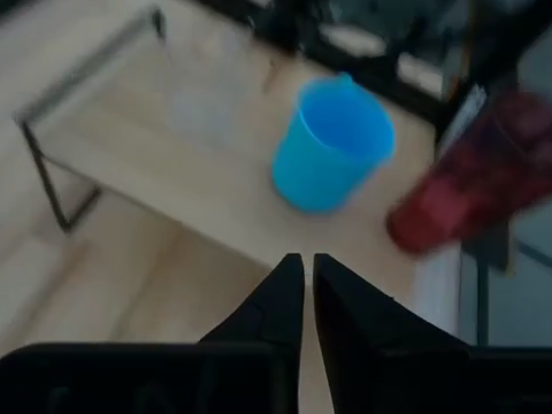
Query: whether the surface at (125, 16) is farther from the viewer than the surface at (490, 148)
Result: Yep.
Query: Please compute the straight-line distance between the surface at (144, 29) and the surface at (490, 148). Use a full sentence.
Result: The distance of the surface at (144, 29) from the surface at (490, 148) is about 34.5 centimetres.
Query: What's the camera depth reading for the surface at (39, 166)? Use a full sentence.
Result: Measured from the camera, the surface at (39, 166) is 31.2 centimetres away.
